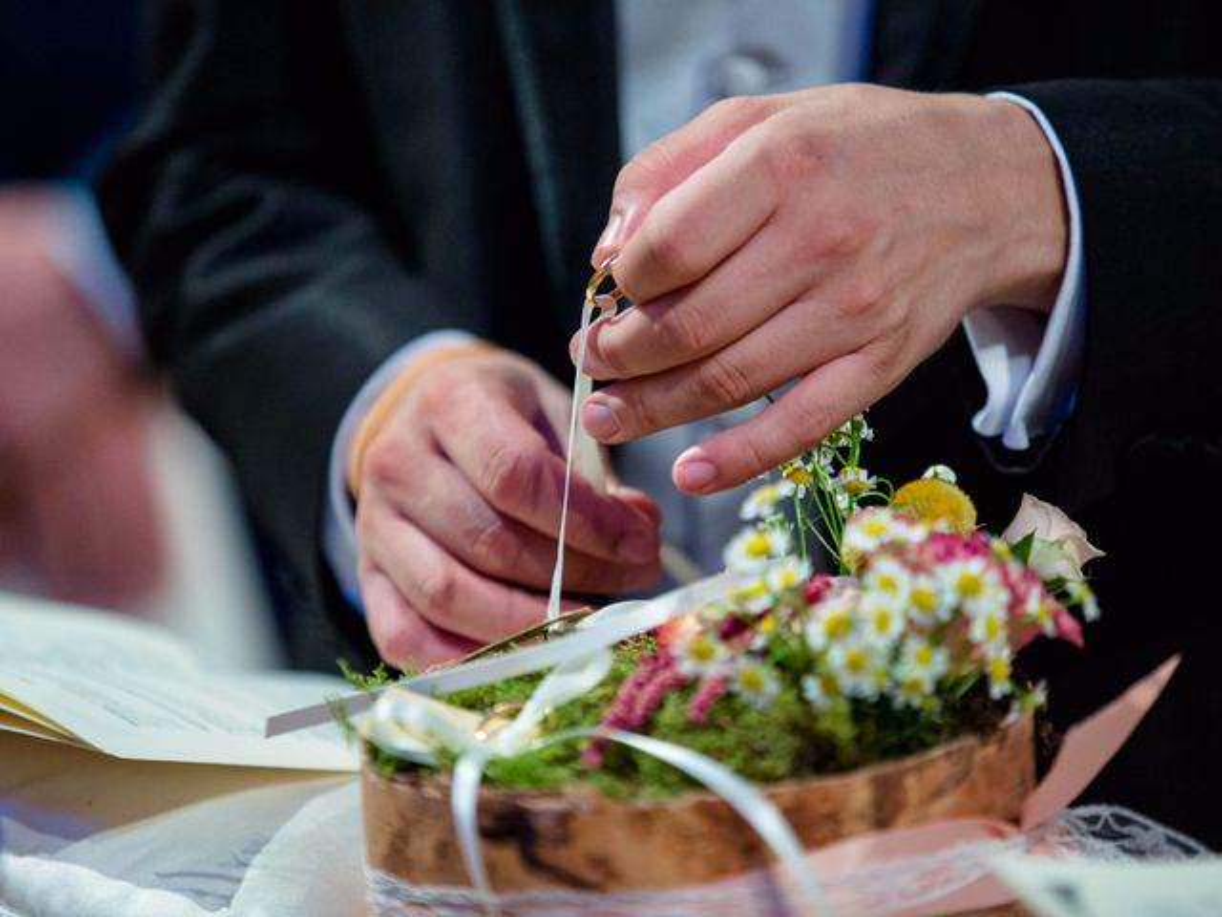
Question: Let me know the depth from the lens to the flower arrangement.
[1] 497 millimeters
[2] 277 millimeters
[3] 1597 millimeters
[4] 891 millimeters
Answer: 1

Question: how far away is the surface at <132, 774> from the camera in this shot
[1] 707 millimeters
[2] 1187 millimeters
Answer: 1

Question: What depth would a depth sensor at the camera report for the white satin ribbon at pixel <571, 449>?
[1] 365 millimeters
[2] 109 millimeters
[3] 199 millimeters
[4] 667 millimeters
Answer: 4

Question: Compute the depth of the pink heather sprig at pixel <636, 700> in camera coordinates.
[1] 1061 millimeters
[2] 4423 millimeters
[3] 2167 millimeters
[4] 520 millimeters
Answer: 4

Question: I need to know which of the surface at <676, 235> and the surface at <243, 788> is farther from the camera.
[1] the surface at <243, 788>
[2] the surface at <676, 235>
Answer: 1

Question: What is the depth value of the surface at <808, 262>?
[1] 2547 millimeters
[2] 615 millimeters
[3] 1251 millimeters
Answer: 2

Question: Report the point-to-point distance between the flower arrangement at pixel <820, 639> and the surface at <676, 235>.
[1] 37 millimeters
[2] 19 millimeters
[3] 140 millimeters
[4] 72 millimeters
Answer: 3

